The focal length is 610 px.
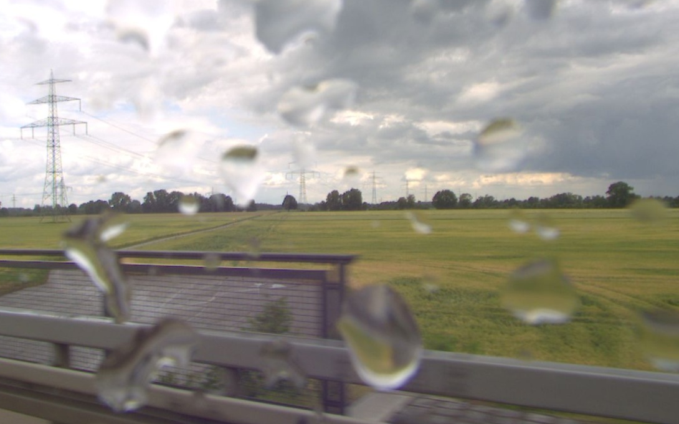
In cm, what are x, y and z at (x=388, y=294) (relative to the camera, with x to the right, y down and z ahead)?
(277, 473, 3710)

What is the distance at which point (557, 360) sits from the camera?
837 inches

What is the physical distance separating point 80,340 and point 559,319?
73.5 ft

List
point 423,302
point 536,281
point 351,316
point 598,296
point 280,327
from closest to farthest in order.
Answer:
point 351,316 < point 280,327 < point 423,302 < point 598,296 < point 536,281

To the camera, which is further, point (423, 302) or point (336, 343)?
point (423, 302)

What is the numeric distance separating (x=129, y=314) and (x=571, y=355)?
64.5 feet

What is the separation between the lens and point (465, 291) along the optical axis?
39.3m

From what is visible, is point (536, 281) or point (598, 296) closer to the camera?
point (598, 296)

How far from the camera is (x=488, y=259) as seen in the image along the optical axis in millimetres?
60792

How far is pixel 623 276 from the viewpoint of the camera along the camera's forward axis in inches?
1853

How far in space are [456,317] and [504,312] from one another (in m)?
3.26

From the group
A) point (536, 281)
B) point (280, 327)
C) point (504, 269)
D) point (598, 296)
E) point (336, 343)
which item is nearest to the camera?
point (280, 327)

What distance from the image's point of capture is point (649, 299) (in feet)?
118

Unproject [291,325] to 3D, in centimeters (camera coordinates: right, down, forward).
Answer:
(-62, 140, 777)

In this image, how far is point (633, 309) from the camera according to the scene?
32.5 metres

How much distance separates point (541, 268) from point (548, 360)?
31.9 meters

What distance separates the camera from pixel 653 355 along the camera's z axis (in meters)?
22.2

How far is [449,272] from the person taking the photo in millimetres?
49343

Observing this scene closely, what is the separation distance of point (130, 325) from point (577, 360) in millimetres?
19128

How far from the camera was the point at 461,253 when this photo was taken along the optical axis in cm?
6961

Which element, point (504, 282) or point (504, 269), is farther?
point (504, 269)

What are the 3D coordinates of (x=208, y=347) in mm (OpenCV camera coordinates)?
(-5971, 5970, 27228)

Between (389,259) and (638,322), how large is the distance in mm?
33220
